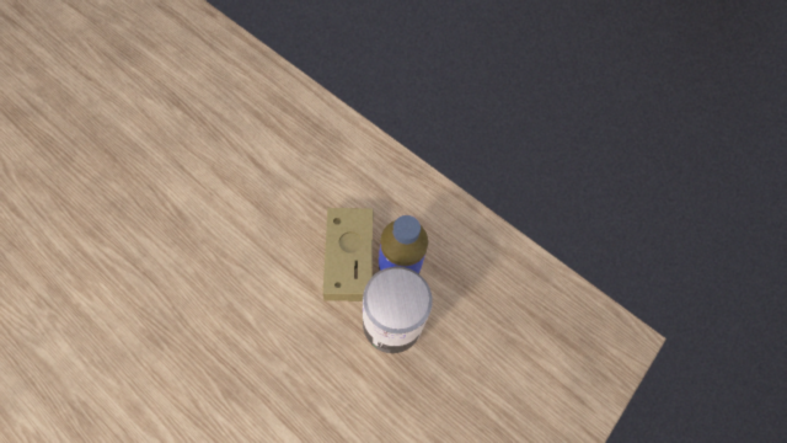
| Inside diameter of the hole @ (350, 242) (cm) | 3.0 |
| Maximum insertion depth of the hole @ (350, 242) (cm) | 0.5 |
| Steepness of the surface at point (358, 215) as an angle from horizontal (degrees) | 0 |
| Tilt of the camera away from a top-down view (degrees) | 26 |
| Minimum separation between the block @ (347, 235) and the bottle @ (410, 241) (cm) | 0.8 |
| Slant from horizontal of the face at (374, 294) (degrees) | 1 |
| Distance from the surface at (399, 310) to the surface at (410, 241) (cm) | 7.9 |
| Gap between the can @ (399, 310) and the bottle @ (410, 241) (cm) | 1.4 |
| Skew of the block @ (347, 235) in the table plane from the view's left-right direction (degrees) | 90 |
